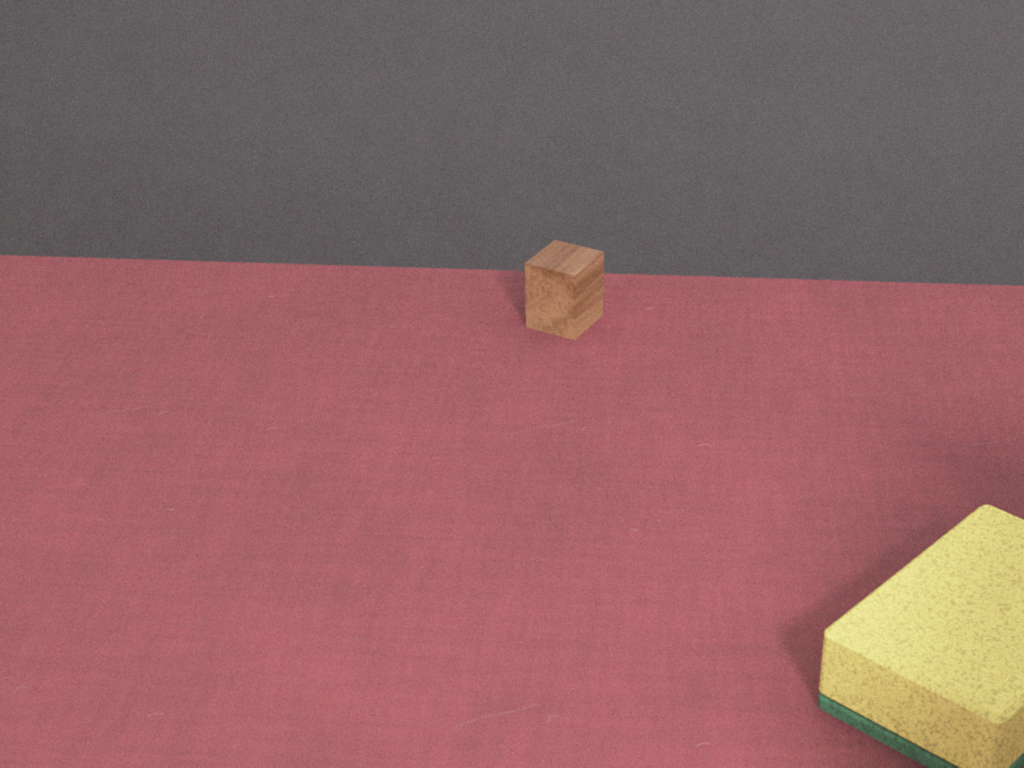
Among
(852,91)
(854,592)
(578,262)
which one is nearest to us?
(854,592)

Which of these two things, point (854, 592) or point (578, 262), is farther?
point (578, 262)

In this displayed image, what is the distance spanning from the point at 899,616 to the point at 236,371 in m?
0.349

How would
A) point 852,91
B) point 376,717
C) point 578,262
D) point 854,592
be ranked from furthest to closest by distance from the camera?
point 852,91, point 578,262, point 854,592, point 376,717

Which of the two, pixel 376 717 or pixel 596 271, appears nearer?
pixel 376 717

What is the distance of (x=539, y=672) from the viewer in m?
0.619

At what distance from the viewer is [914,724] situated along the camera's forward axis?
569mm

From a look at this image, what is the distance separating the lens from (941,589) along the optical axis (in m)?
0.601

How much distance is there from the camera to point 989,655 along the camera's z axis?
0.570 metres

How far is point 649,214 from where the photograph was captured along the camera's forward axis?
114.5 centimetres

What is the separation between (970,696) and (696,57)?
0.616 m

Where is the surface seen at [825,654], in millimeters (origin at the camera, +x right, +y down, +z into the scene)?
(105, 91, 586)

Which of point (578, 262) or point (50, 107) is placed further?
point (50, 107)

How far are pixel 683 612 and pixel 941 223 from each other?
22.02 inches

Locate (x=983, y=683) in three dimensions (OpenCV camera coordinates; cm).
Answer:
(15.1, 9.6, 55.8)

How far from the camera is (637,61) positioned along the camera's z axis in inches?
43.04

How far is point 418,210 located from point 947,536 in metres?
0.600

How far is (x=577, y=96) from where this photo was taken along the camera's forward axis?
43.65 inches

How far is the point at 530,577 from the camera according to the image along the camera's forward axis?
66.7cm

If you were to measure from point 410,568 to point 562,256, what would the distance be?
0.213 m

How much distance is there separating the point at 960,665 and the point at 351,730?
0.204 metres

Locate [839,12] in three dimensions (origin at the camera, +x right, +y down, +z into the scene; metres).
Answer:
(0.200, -0.227, 1.065)

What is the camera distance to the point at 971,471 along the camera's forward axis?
0.726 m
